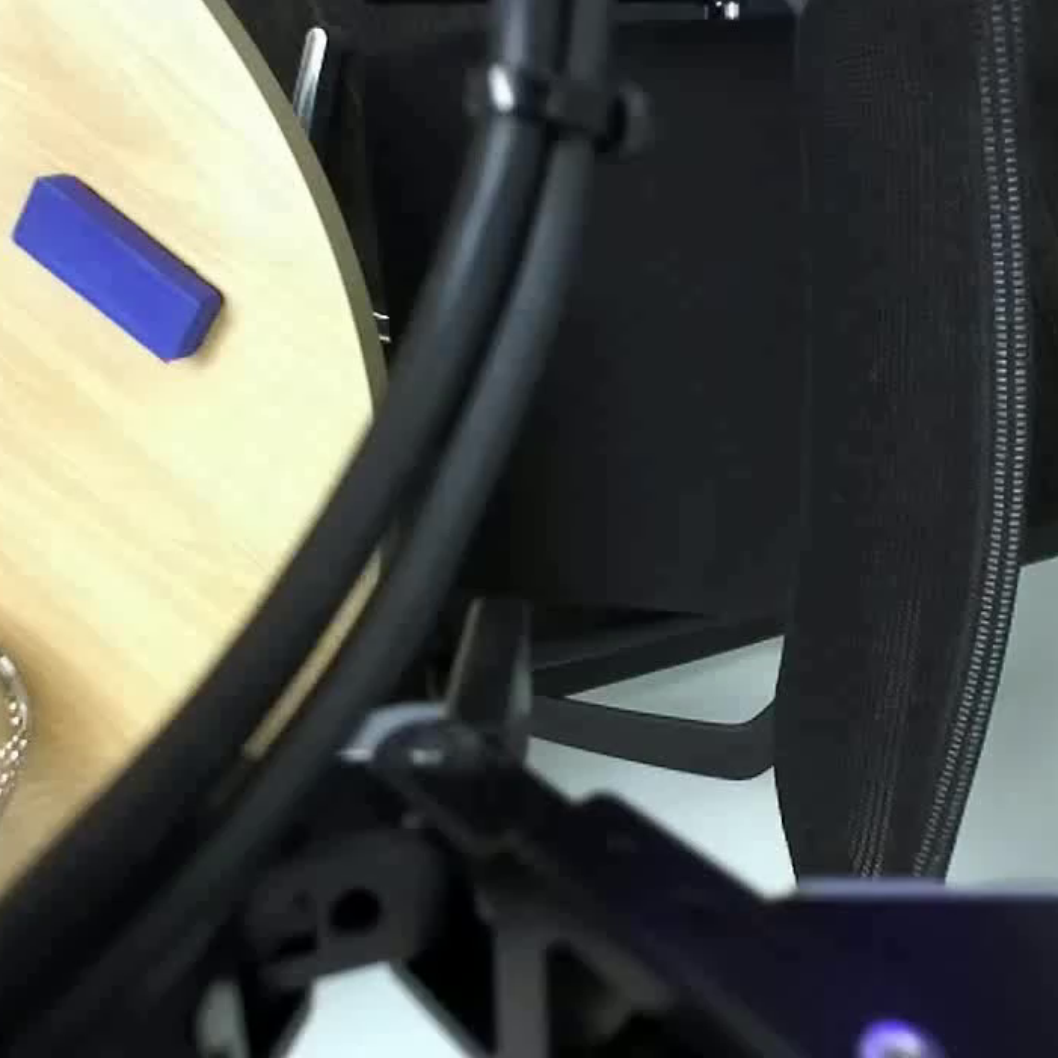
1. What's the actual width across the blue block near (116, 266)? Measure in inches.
approximately 2.2 in
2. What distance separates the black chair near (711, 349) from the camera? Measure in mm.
approximately 886 mm
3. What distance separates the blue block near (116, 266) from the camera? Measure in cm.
approximately 66.8 cm
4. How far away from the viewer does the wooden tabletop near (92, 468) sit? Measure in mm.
approximately 753 mm
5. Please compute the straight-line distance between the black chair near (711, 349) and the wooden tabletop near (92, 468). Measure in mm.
approximately 463 mm
